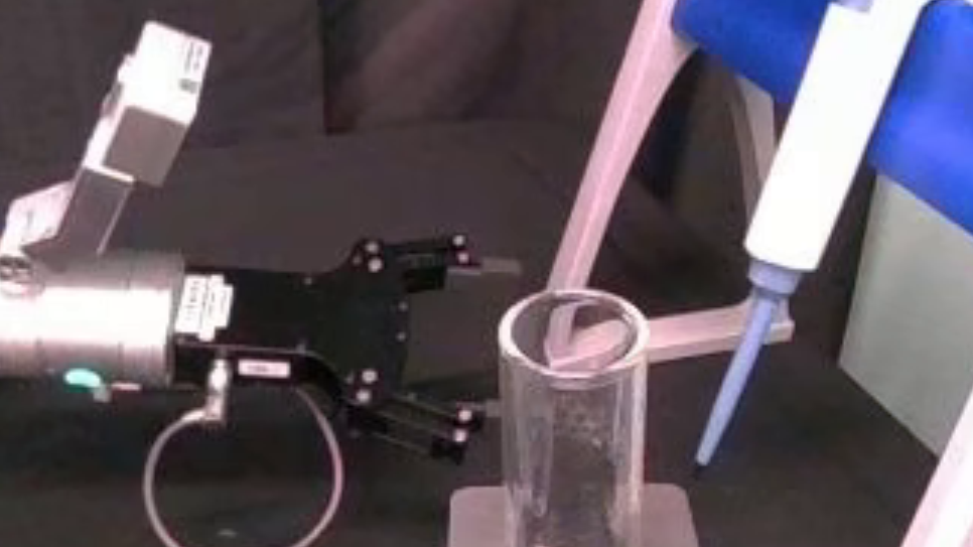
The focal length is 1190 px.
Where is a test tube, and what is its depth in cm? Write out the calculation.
Pixel: (572, 409)
Edge pixels: (510, 530), (640, 526)
Size in the image = sqrt((640 - 510)**2 + (530 - 526)**2) = 130 px
Real size ~ 1.5 cm
Distance = focal length * real size / size in the image = 1190 * 1.5 / 130 = 13.7 cm
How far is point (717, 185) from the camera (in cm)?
110.7
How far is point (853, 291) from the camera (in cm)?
115.4
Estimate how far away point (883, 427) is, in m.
0.646
